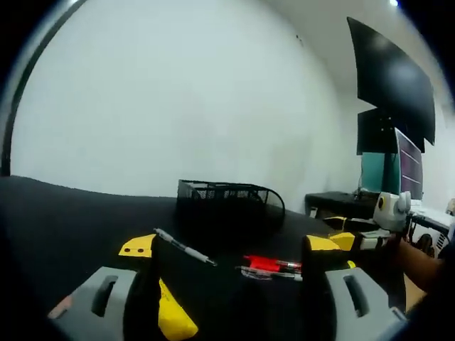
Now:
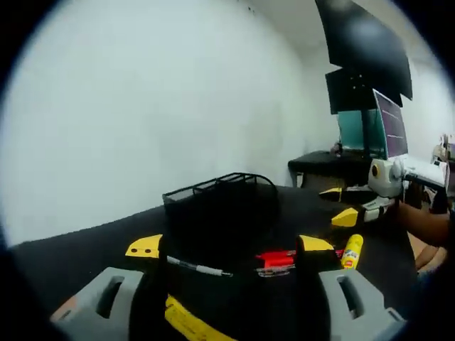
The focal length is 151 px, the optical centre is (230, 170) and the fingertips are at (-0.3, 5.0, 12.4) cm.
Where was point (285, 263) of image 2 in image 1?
[271, 269]
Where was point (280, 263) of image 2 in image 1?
[266, 268]
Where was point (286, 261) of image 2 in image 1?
[272, 268]
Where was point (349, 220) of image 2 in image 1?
[345, 243]
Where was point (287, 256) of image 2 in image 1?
[275, 263]
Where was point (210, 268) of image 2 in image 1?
[198, 253]
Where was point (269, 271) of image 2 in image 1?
[253, 271]
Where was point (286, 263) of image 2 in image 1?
[272, 269]
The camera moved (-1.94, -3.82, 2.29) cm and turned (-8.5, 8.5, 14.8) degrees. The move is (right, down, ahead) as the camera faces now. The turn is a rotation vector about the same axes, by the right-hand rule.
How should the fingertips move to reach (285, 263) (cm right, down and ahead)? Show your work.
In image 1: (271, 269)
Lens distortion: too large to triangulate
Depth ≈ 17.8 cm
Right of the camera ≈ 8.0 cm
Down from the camera ≈ 13.5 cm
From the fingertips = (right, down, depth) − fingertips = (8.0, 13.5, 17.8) − (-0.3, 5.0, 12.4) = (8.3, 8.5, 5.4) cm
Would the fingertips close on that exact spot? no
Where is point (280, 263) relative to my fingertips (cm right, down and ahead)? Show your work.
In image 1: (266, 268)
Lens distortion: too large to triangulate
Depth ≈ 18.0 cm
Right of the camera ≈ 7.2 cm
Down from the camera ≈ 13.5 cm
From the fingertips = (right, down, depth) − fingertips = (7.2, 13.5, 18.0) − (-0.3, 5.0, 12.4) = (7.5, 8.5, 5.6) cm
Would the fingertips close on that exact spot? no
